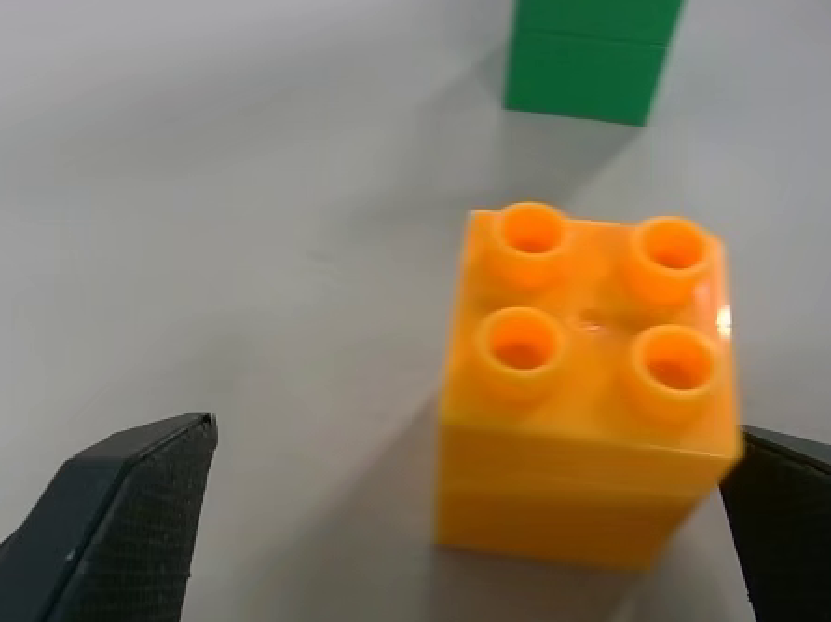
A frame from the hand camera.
* **the yellow-orange cube observed depth:** 3.1 inches.
* **object length the yellow-orange cube:** 1.8 inches.
* **required jaw opening for the yellow-orange cube:** 1.2 inches.
